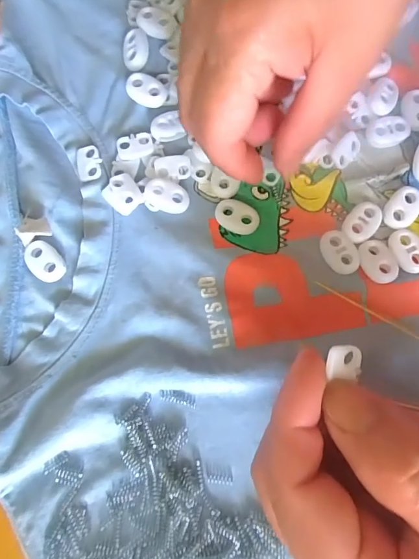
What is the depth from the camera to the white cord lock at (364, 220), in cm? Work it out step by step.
Opposite edges: (377, 205), (349, 238)
True size across the view ≈ 2.1 cm
Size in pixels = √((377 - 349)² + (238 - 205)²) = 43 px
Focal length ≈ 390 px
Depth = focal length × true size / size in pixels = 390 × 2.1 / 43 = 19.0 cm
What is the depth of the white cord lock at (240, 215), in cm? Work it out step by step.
Opposite edges: (215, 217), (259, 217)
True size across the view ≈ 2.2 cm
Size in pixels = 259 - 215 = 44 px
Depth = focal length × true size / size in pixels = 390 × 2.2 / 44 = 19.5 cm
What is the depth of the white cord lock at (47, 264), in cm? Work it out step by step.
Opposite edges: (29, 243), (59, 280)
True size across the view ≈ 2.3 cm
Size in pixels = √((59 - 29)² + (280 - 243)²) = 48 px
Depth = focal length × true size / size in pixels = 390 × 2.3 / 48 = 18.7 cm
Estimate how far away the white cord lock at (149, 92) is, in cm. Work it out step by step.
Opposite edges: (126, 81), (166, 99)
True size across the view ≈ 2.3 cm
Size in pixels = √((166 - 126)² + (99 - 81)²) = 44 px
Depth = focal length × true size / size in pixels = 390 × 2.3 / 44 = 20.4 cm
